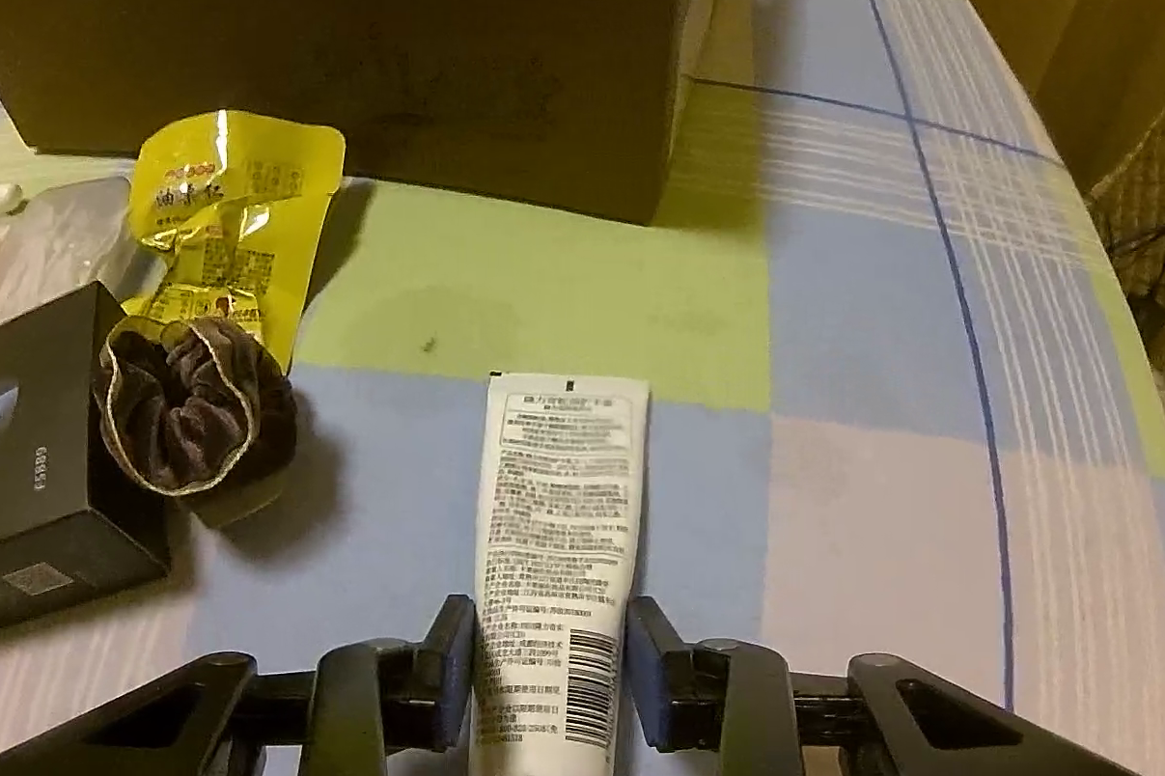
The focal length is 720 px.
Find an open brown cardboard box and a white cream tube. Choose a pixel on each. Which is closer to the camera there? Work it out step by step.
Open brown cardboard box: at (359, 25), depth ≈ 19.6 cm
White cream tube: at (562, 498), depth ≈ 15.6 cm
Compare the depths: 15.6 < 19.6
Closer: white cream tube
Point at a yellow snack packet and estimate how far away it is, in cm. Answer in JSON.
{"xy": [234, 208], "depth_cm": 22.1}
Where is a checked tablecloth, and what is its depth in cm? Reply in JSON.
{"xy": [890, 401], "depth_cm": 20.8}
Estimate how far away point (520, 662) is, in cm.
13.6
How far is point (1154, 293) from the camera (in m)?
0.530
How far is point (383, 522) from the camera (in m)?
0.193
